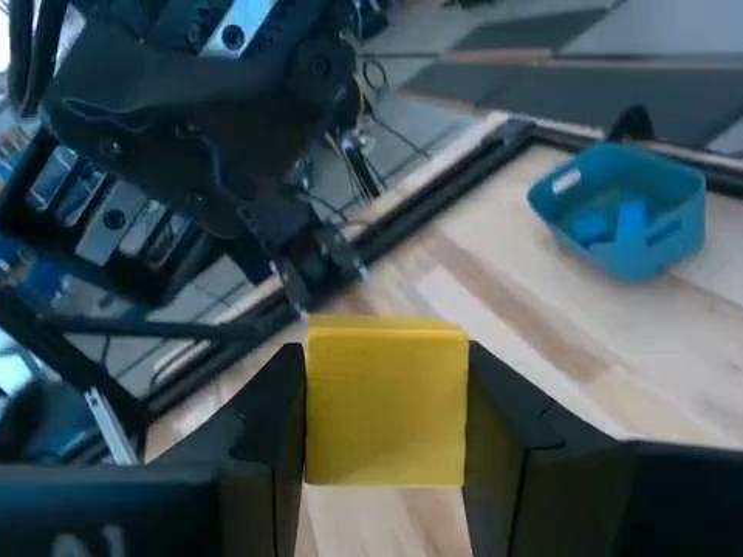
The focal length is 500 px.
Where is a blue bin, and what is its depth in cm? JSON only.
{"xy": [618, 209], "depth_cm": 51.7}
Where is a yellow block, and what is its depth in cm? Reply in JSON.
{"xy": [386, 393], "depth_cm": 9.0}
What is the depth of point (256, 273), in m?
1.146
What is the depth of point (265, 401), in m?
0.075
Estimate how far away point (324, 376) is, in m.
0.090
